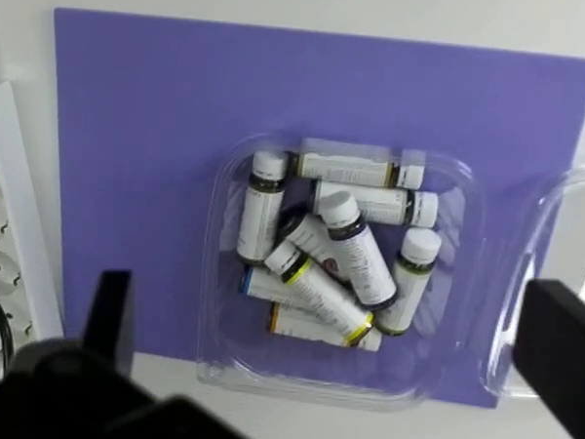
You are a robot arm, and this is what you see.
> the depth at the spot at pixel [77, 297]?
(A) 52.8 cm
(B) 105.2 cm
(A) 52.8 cm
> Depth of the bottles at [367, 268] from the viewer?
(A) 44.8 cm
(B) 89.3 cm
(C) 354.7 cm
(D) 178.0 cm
(A) 44.8 cm
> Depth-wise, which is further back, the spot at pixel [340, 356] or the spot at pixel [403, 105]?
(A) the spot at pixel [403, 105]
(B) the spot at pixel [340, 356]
(B) the spot at pixel [340, 356]
